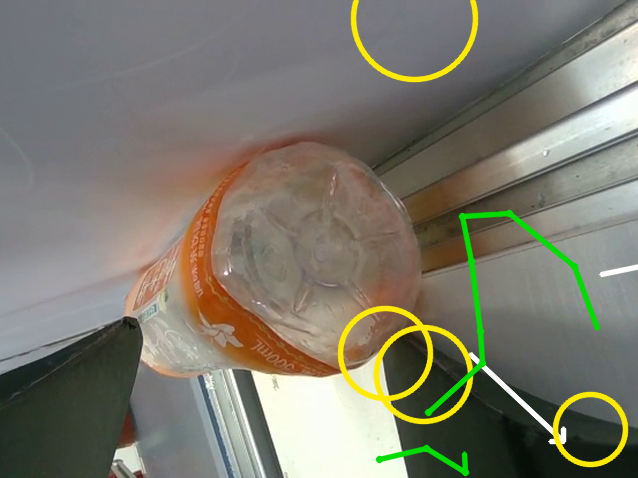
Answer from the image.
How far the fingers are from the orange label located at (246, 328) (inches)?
1.6 in
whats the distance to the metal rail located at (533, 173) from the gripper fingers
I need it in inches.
3.6 in
